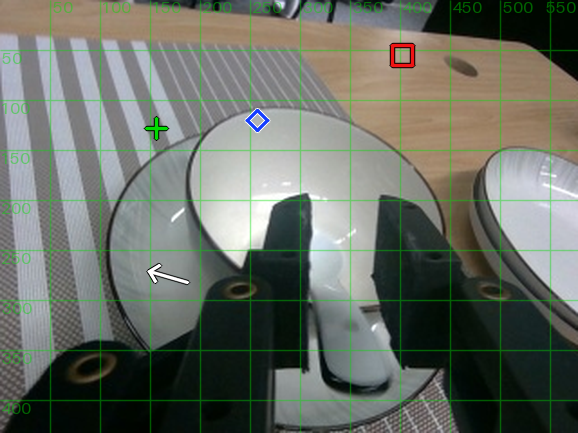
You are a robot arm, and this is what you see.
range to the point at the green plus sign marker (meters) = 0.277
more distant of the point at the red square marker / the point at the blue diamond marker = point at the red square marker
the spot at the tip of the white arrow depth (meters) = 0.188
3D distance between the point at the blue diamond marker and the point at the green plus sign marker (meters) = 0.113
